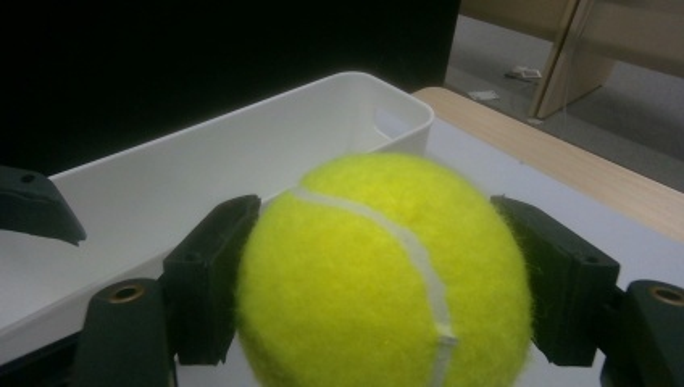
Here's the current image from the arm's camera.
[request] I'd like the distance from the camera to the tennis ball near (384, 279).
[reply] about 4.9 centimeters
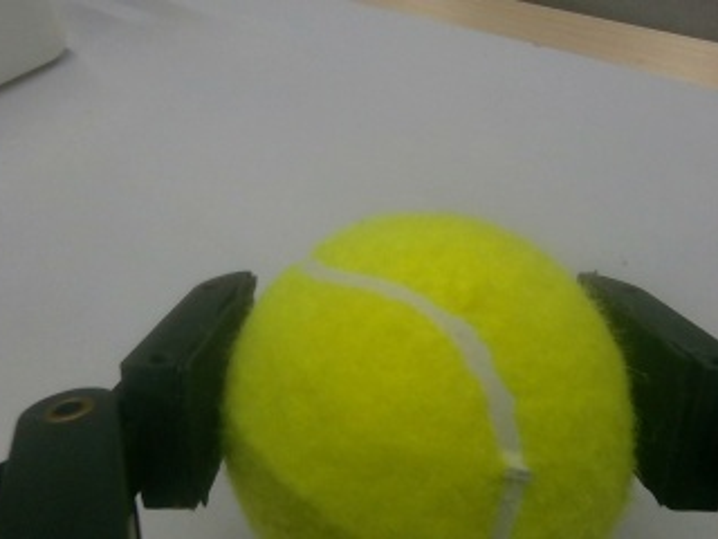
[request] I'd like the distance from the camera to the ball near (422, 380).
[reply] about 6.4 centimeters
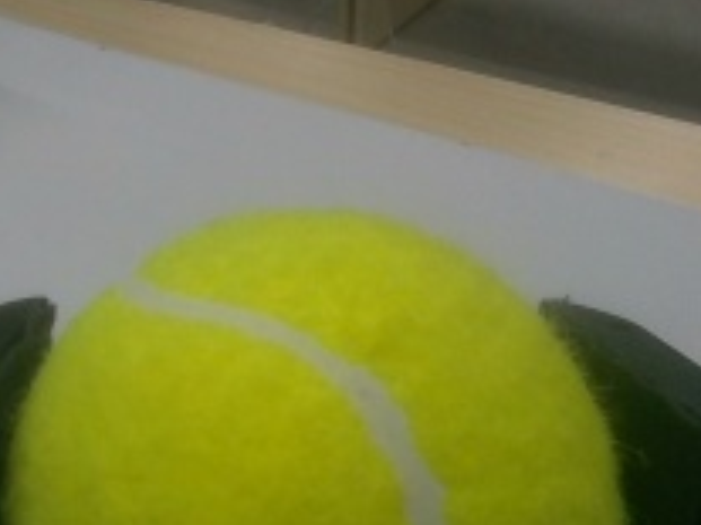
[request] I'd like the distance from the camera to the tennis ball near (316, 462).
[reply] about 6.3 centimeters
